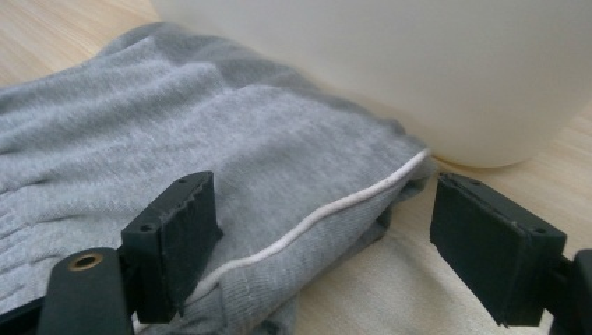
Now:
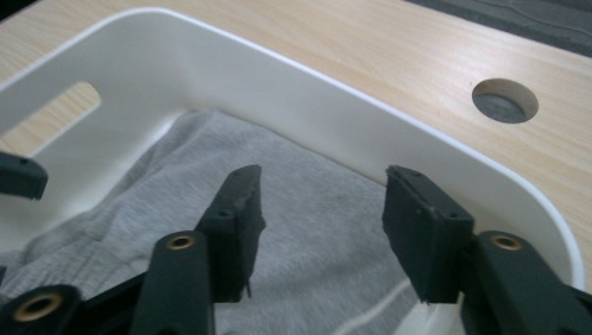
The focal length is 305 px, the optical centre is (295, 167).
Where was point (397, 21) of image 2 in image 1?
out of view
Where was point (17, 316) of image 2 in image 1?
on the gripper
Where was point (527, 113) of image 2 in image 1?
out of view
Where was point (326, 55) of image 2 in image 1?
out of view
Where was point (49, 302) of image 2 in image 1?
on the gripper
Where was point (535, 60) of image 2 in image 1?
out of view
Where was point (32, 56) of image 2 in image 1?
out of view
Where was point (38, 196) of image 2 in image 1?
out of view
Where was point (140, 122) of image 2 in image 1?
out of view
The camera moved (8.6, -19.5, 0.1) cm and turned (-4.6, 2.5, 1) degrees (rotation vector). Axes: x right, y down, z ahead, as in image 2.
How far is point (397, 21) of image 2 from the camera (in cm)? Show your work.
In image 1: out of view, so can't triangulate
Depth ≈ 32.1 cm
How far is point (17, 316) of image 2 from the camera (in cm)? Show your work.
In image 1: it moves with the camera, so can't triangulate
Depth ≈ 5.1 cm
